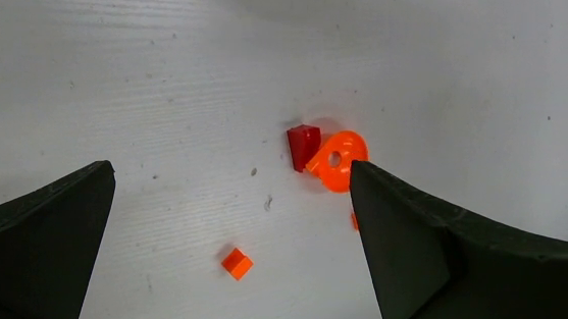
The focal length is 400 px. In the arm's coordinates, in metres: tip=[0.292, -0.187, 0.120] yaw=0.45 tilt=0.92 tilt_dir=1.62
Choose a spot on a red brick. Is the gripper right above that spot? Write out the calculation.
Red brick: at (303, 146)
Going straight down, the gripper lands at: (153, 141)
Gap right in the picture ≈ 0.104 m
Gap up in the picture ≈ -0.008 m
Picture right, in the arm's axes = (cos(yaw), sin(yaw)) = (cos(0.45), sin(0.45)) = (0.900, 0.435)
Picture up, in the arm's axes = (-sin(yaw), cos(yaw)) = (-0.435, 0.900)
Move = gap right * picture right + gap up * picture up = 0.104 * (0.900, 0.435) + (-0.008) * (-0.435, 0.900) = (0.097, 0.038) m
Goal = tip + move = (0.292, -0.187) + (0.097, 0.038) = (0.389, -0.149) m
Length of the move = sqrt(0.097^2 + 0.038^2) = 0.104 m
Lined up (within 0.02 m)? 0.104 >= 0.02, so no
